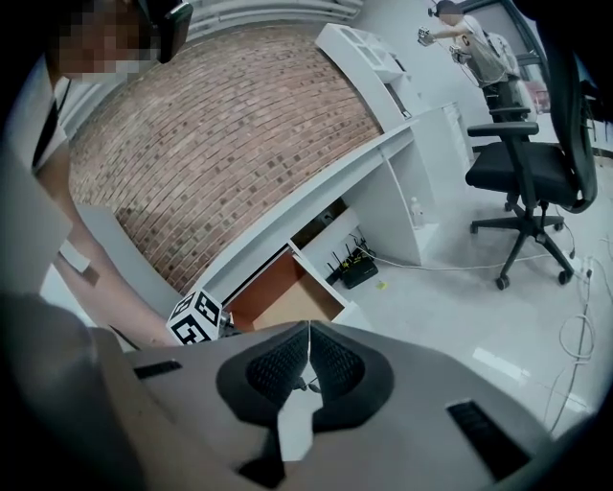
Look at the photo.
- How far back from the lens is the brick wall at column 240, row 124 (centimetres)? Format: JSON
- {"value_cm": 73.2}
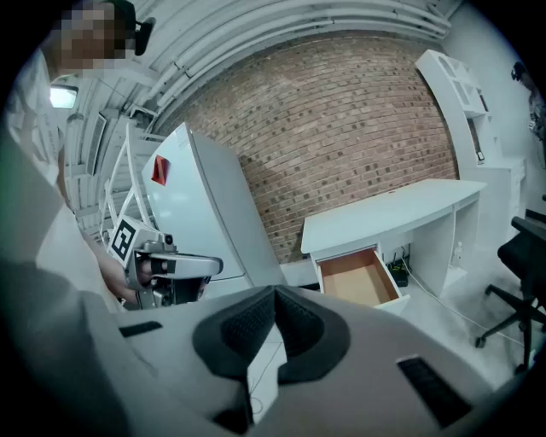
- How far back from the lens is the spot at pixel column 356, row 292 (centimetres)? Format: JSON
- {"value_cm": 49.9}
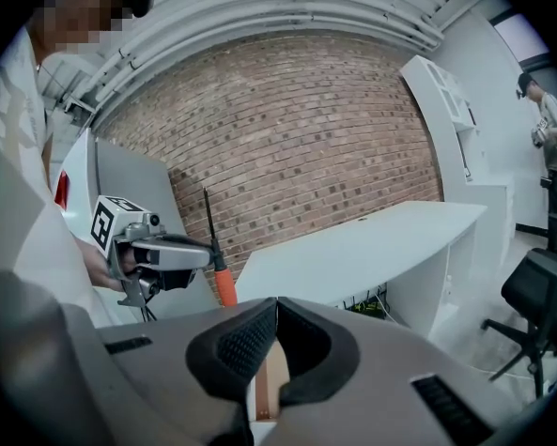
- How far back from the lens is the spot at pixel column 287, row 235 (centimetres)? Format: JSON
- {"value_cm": 91.6}
